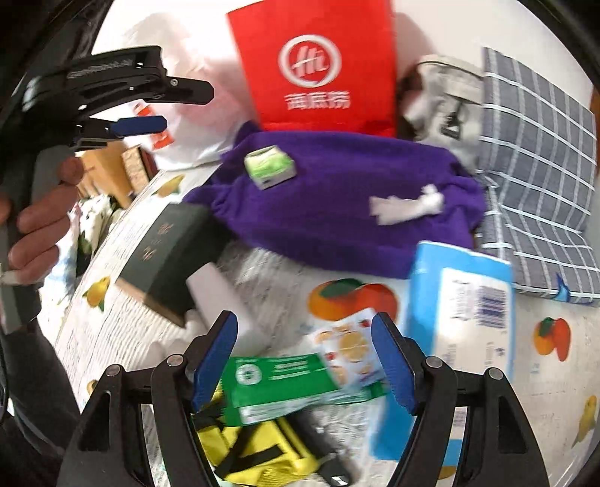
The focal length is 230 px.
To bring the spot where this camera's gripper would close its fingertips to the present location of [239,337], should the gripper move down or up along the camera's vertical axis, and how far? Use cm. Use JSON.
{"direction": "down", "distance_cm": 2.2}

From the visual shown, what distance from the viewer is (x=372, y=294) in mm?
206

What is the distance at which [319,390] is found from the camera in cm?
14.6

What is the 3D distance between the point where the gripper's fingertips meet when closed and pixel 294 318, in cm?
8.0

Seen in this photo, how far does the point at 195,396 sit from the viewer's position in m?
0.060

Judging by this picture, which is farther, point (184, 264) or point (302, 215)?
point (302, 215)

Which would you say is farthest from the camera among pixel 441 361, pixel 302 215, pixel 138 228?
pixel 138 228

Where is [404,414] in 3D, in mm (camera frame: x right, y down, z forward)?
(57, 91, 100)

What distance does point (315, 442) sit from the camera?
136 millimetres

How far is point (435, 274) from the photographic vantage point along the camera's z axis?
143 mm

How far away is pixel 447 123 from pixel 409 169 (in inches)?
3.89

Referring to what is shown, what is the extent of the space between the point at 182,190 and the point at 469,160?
473 millimetres

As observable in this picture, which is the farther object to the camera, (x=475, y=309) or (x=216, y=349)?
(x=475, y=309)

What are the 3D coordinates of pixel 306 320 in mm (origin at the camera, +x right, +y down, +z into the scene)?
(2, 59, 202)

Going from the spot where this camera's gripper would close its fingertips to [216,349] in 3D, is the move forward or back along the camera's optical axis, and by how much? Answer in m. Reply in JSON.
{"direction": "back", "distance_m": 0.046}

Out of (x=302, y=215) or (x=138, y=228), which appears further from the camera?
(x=138, y=228)

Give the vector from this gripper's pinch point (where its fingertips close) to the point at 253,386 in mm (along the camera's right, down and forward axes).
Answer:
(-37, 57, 13)

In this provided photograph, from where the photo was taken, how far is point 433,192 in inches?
9.12

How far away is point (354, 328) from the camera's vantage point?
0.184m

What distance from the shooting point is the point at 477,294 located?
0.128 meters

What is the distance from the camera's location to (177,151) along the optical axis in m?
0.346

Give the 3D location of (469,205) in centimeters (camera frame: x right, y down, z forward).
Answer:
(17.9, -5.4, 20.2)

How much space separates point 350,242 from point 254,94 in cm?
30.2

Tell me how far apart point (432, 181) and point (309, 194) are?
0.164 meters

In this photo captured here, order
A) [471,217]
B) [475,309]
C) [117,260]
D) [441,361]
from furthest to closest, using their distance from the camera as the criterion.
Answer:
[117,260] > [471,217] > [475,309] > [441,361]

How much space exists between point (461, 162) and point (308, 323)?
0.301m

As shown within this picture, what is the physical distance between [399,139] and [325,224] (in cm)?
18.3
